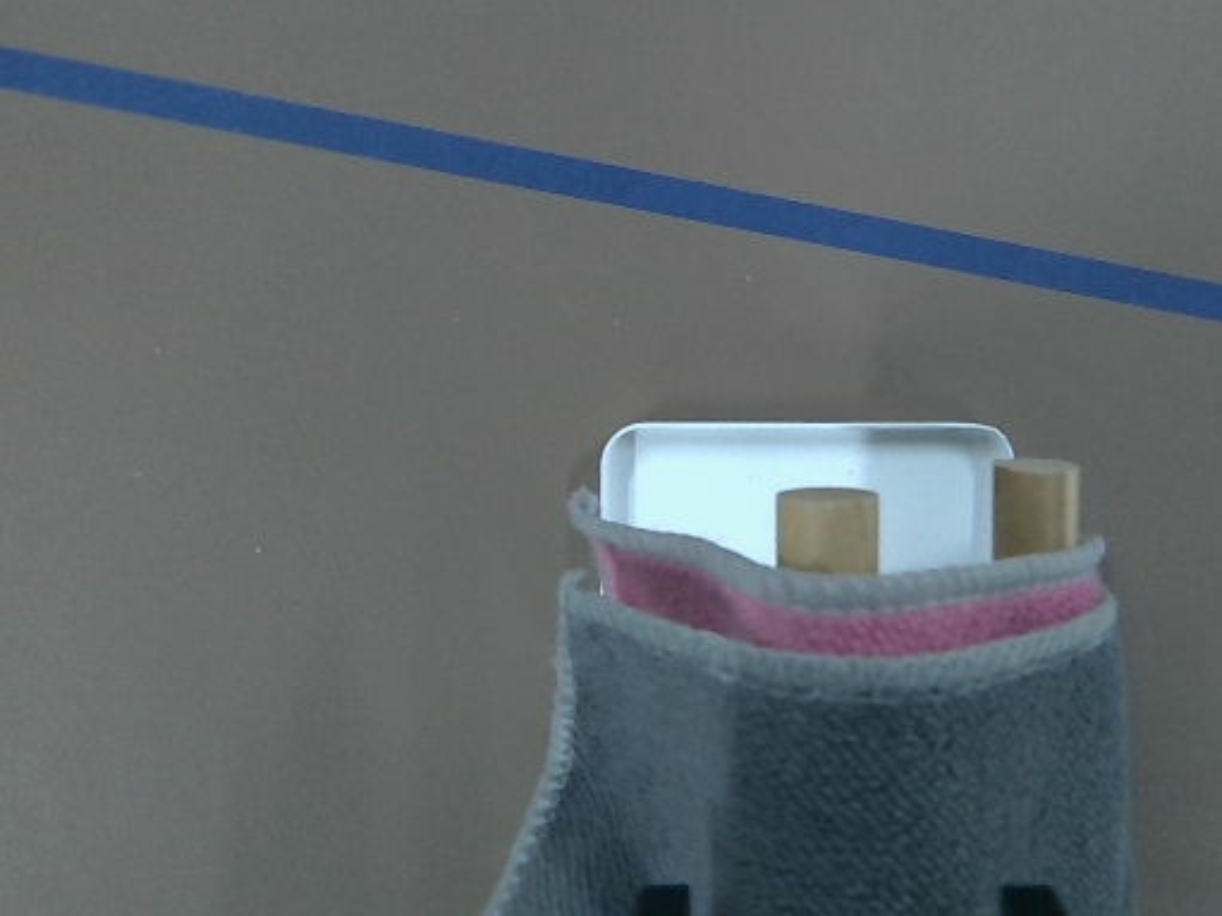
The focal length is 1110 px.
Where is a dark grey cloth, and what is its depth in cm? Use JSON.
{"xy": [761, 778], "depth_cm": 15.3}
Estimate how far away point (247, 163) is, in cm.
27.3
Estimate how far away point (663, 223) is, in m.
0.284
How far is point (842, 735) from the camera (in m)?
0.149
